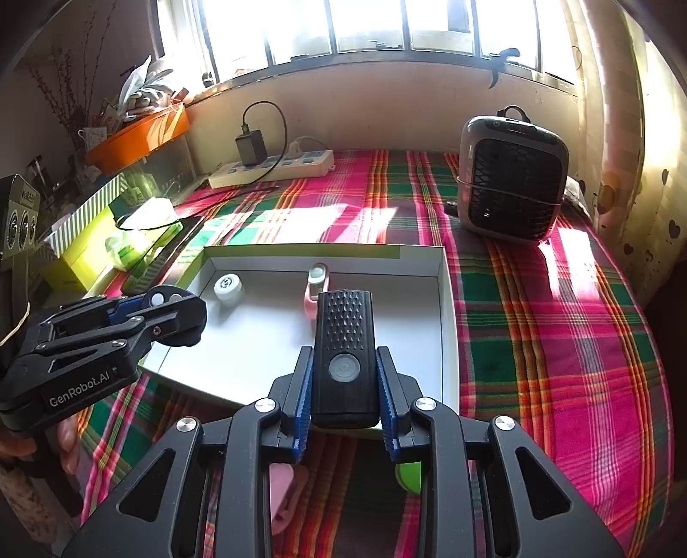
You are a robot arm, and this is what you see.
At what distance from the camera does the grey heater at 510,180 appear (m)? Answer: roughly 0.20 m
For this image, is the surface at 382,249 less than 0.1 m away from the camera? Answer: no
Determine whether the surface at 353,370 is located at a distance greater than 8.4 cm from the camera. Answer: yes
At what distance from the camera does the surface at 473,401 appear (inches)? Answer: roughly 6 in
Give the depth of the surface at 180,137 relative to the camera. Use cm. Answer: roughly 46 cm
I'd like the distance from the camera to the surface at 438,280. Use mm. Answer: roughly 225 mm
